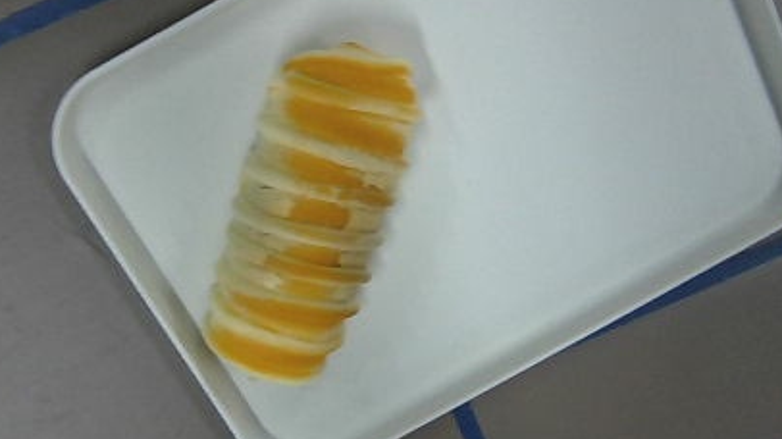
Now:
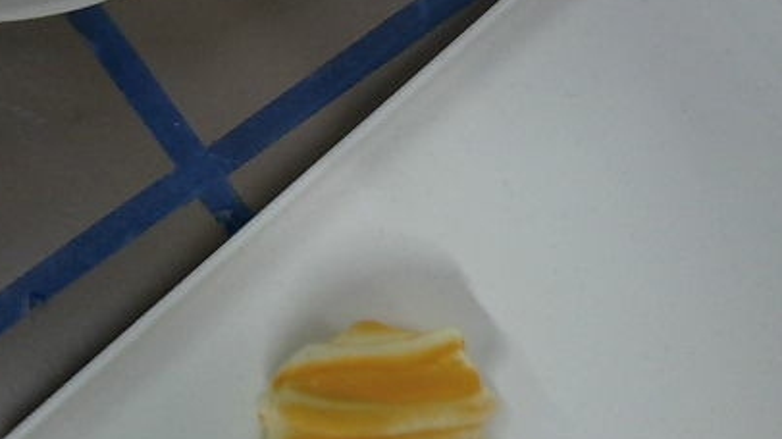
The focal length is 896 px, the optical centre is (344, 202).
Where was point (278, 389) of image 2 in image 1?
[285, 71]
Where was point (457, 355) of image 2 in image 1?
[404, 76]
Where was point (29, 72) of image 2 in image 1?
out of view
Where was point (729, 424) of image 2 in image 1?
[574, 177]
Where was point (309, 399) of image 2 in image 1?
[305, 79]
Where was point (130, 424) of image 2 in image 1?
[180, 80]
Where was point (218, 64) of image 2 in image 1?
out of view
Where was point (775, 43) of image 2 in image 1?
out of view
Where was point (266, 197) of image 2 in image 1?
out of view
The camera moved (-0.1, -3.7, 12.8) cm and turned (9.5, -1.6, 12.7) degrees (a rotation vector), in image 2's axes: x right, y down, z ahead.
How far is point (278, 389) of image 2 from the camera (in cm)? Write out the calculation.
Same point in image 1: (285, 71)
Lens distortion: small
Corrected for the turn = (285, 71) rotated by (-9.5, 1.6, -12.7) degrees = (300, 233)
Shift in y = 233 - 389 = -156 px
Pixels from centre = 233 - 202 = 31 px
Depth = (focal length * move down - pixels from centre * move ahead) / shift = (896 * (-3.7) - 31 * 12.8) / (-156) = (-3315.2 - 396.8) / (-156) = -3712 / (-156) = 23.8 cm
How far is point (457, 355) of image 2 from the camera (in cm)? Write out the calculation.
Same point in image 1: (404, 76)
Lens distortion: small
Corrected for the turn = (404, 76) rotated by (-9.5, 1.6, -12.7) degrees = (416, 211)
Shift in y = 211 - 355 = -144 px
Pixels from centre = 211 - 202 = 9 px
Depth = (focal length * move down - pixels from centre * move ahead) / shift = (896 * (-3.7) - 9 * 12.8) / (-144) = (-3315.2 - 115.2) / (-144) = -3430.4 / (-144) = 23.8 cm
